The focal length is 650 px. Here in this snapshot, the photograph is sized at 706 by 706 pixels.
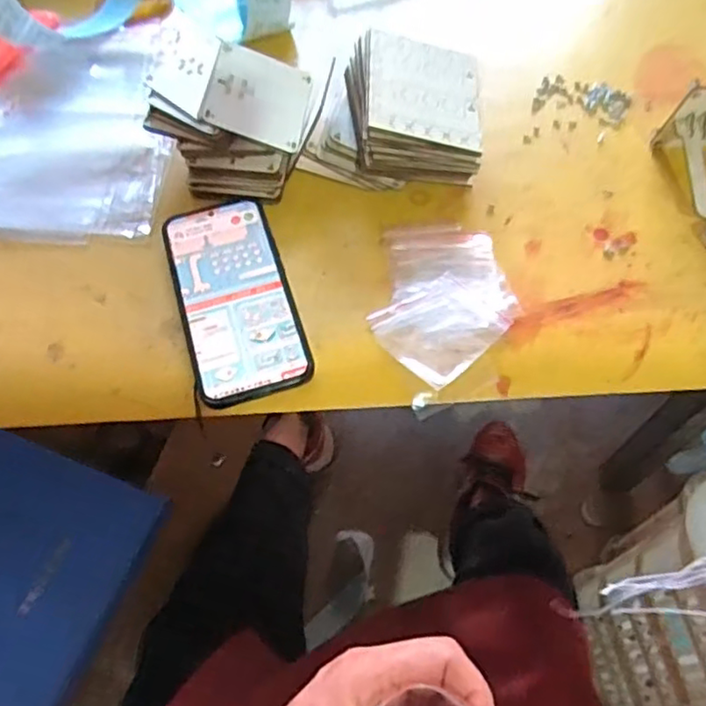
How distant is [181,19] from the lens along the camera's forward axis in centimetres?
63.6

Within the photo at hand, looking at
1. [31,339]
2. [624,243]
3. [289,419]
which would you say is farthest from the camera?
[289,419]

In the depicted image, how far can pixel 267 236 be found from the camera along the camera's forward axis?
0.480 meters

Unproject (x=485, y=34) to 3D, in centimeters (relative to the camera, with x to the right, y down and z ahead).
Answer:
(13.2, -31.7, 64.9)

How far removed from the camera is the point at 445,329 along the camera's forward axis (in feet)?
1.457

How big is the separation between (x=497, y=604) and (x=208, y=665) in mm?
260

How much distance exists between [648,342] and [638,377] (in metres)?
0.026

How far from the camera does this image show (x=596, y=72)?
60.1 cm

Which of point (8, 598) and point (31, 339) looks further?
point (8, 598)

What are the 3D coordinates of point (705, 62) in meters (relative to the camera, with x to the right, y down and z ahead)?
(0.327, -0.269, 0.608)

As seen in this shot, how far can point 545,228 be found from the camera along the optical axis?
501 millimetres

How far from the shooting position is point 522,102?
57.2 cm

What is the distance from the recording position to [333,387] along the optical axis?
42.9 centimetres

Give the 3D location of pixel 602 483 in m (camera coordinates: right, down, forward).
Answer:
(0.433, 0.227, 1.125)

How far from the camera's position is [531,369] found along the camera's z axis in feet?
1.439

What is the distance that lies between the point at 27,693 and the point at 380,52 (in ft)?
2.310

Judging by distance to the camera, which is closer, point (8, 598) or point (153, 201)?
point (153, 201)

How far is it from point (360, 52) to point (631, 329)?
28.7cm

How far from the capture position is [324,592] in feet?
3.419

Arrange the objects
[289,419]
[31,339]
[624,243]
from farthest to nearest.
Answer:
1. [289,419]
2. [624,243]
3. [31,339]

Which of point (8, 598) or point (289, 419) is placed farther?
point (289, 419)

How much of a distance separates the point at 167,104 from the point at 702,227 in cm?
41.7

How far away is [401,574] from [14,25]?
0.903 metres
